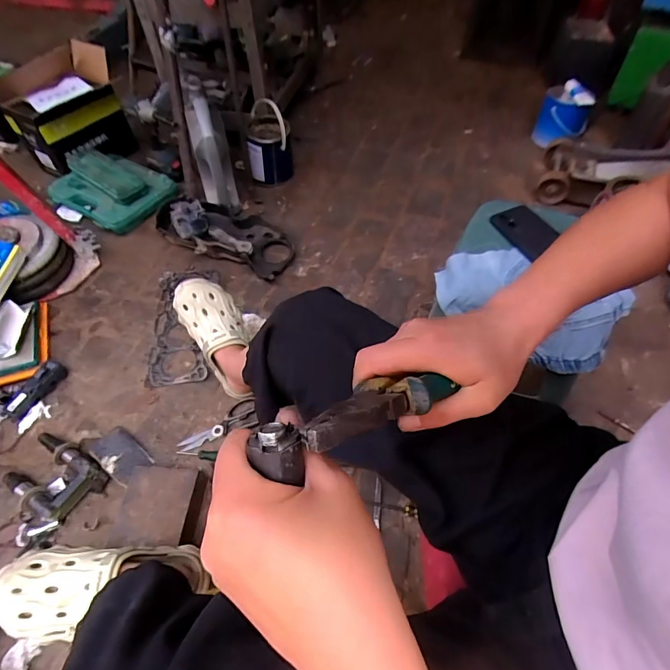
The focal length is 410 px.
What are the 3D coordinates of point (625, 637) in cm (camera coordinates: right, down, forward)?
(18.8, 19.6, 26.5)

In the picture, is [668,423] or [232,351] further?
[232,351]

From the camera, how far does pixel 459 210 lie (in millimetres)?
1197

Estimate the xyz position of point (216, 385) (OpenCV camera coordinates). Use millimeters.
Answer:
(-253, 107, 889)

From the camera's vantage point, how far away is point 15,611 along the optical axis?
0.51 meters

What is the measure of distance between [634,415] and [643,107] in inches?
43.34

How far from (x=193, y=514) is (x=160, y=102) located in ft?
3.65

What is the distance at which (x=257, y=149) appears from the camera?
1183mm

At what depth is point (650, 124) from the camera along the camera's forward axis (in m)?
1.37

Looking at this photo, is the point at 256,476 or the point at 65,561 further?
the point at 65,561

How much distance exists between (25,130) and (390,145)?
1.09 meters

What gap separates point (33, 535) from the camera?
28.01 inches

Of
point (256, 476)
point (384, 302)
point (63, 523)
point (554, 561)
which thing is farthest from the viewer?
point (384, 302)

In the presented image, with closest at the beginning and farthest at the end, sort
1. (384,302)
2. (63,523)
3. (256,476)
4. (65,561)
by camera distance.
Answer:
(256,476), (65,561), (63,523), (384,302)

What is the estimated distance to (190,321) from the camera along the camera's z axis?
2.639 ft

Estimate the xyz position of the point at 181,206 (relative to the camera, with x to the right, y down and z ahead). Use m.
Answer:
(-0.403, -0.339, 1.095)

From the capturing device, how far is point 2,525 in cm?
72.7

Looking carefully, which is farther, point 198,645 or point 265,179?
point 265,179

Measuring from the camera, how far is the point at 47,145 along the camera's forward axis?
119.7cm

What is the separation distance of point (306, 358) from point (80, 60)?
4.692ft

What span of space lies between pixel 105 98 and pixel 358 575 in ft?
4.86

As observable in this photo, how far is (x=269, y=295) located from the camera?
1031mm

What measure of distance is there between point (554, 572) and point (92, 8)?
2633 mm
